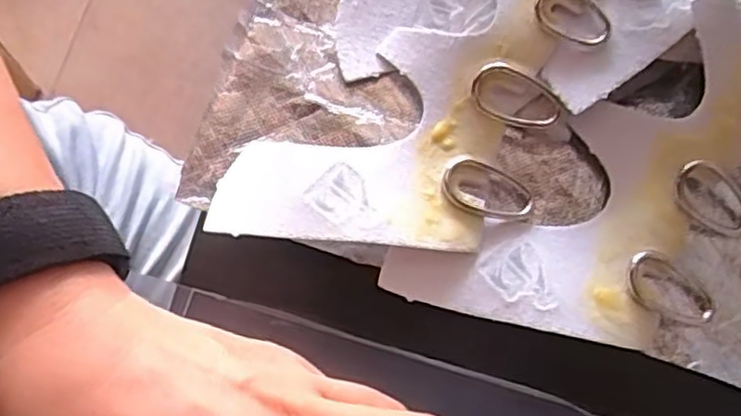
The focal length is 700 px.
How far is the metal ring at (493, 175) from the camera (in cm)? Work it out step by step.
Edges: (443, 173), (531, 211)
Real span ≈ 3.4 cm
Span in pixels = √((531 − 443)² + (211 − 173)²) = 96 px
Distance from the camera = focal length × real span / span in pixels = 700 × 3.4 / 96 = 24.8 cm
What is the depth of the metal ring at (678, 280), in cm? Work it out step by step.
Edges: (630, 259), (708, 323)
Real span ≈ 3.4 cm
Span in pixels = √((708 − 630)² + (323 − 259)²) = 101 px
Distance from the camera = focal length × real span / span in pixels = 700 × 3.4 / 101 = 23.6 cm
